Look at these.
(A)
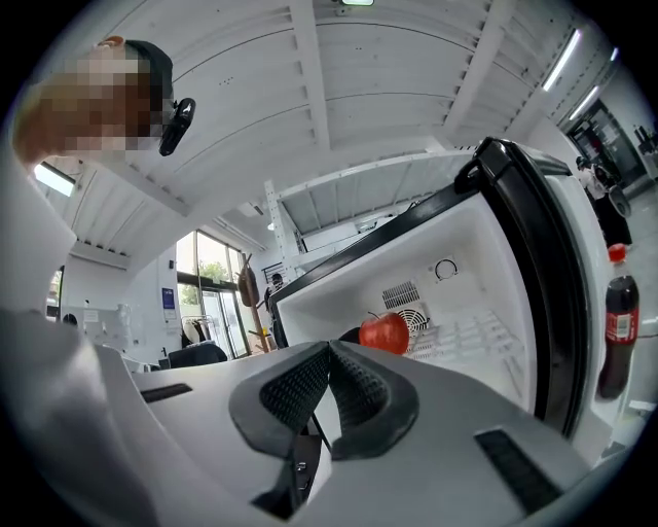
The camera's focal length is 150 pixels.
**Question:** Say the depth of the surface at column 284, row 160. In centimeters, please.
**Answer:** That's 150.7 centimeters.

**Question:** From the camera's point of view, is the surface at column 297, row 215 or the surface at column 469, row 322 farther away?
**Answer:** My answer is the surface at column 297, row 215.

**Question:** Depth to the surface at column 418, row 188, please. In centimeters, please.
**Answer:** Estimated at 121.8 centimeters.

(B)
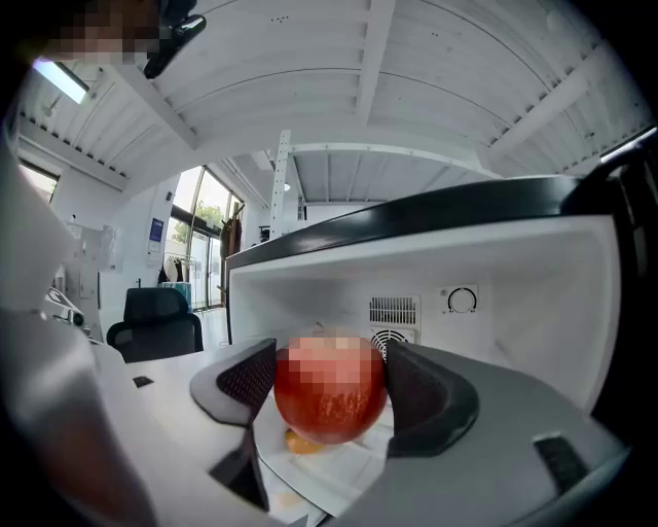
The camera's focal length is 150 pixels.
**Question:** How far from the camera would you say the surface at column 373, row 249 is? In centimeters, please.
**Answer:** Roughly 8.7 centimeters from the viewpoint.

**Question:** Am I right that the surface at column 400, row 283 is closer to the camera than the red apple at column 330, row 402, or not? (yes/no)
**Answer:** No.

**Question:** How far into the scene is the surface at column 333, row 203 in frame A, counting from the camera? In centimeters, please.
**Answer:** Approximately 108.5 centimeters.

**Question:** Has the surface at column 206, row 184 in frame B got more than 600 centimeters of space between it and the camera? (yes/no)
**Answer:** No.

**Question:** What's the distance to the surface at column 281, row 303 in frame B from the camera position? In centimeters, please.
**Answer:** The camera is 28.3 centimeters from the surface at column 281, row 303 in frame B.

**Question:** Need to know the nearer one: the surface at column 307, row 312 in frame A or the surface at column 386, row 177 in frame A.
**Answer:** Closer: the surface at column 307, row 312 in frame A

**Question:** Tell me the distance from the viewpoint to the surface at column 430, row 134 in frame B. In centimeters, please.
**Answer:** Close to 121.6 centimeters.

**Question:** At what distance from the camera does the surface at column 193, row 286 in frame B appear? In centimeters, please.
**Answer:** I'd estimate 342.0 centimeters.

